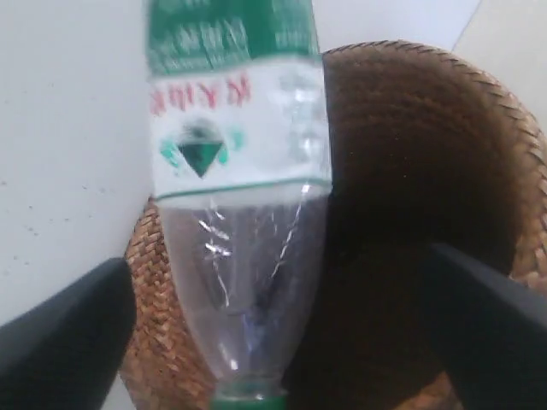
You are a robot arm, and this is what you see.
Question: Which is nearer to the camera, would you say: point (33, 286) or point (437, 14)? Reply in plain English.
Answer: Closer: point (33, 286)

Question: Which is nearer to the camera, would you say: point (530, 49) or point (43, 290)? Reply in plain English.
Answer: Closer: point (43, 290)

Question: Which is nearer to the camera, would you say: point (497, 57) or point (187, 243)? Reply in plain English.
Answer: Closer: point (187, 243)

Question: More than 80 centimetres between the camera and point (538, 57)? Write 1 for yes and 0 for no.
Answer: 0

